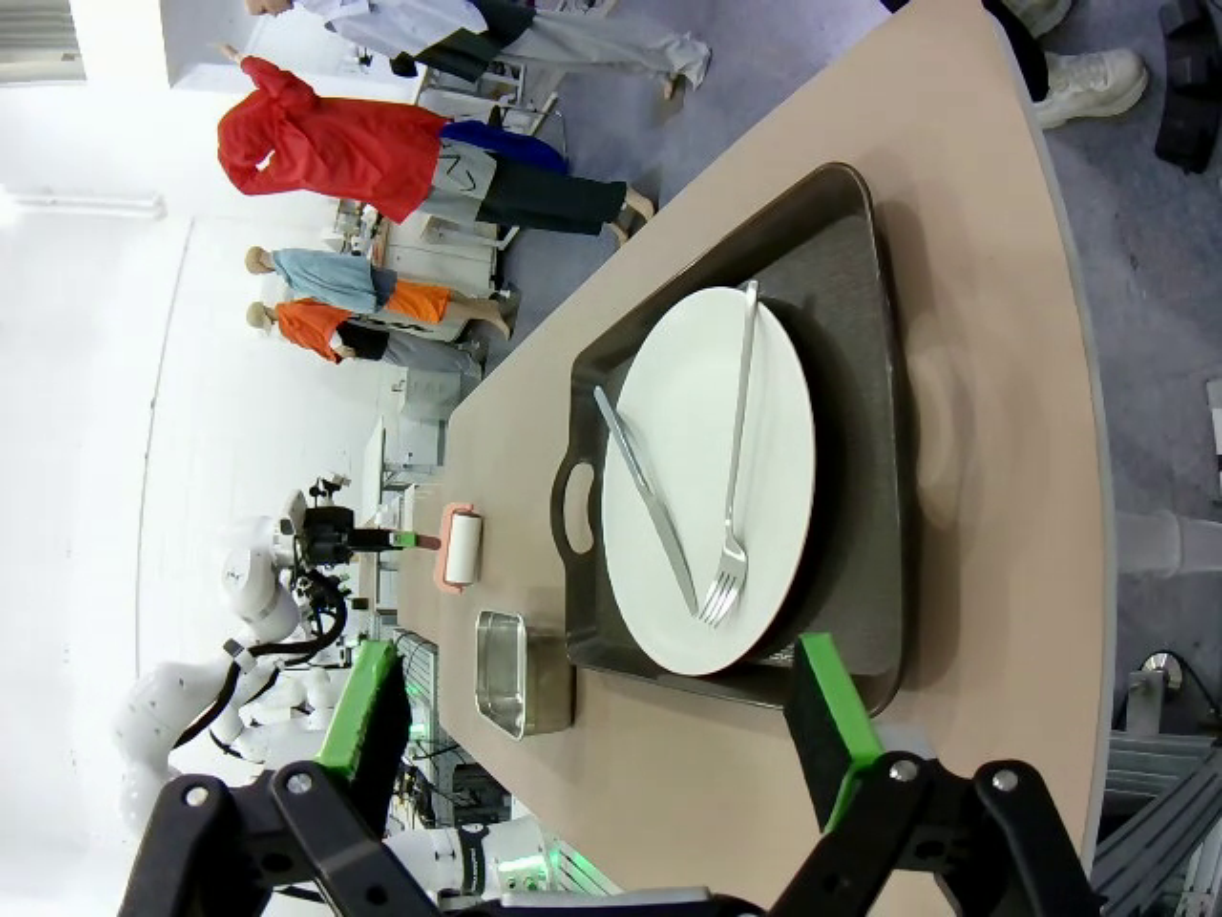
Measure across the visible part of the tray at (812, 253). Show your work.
Physical size ≈ 29.7 cm
Opposite edges: (733, 232), (733, 700)
Apparent size = 700 − 232 = 468 px
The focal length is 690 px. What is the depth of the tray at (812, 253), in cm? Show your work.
Depth = focal length × physical size ÷ apparent size = 690 × 29.7 ÷ 468 = 43.8 cm
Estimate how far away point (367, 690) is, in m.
0.116
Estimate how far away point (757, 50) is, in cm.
193.1
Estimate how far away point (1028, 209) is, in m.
0.262
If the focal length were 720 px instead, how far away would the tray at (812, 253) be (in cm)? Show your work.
Depth = focal length × physical size ÷ apparent size = 720 × 29.7 ÷ 468 = 45.7 cm
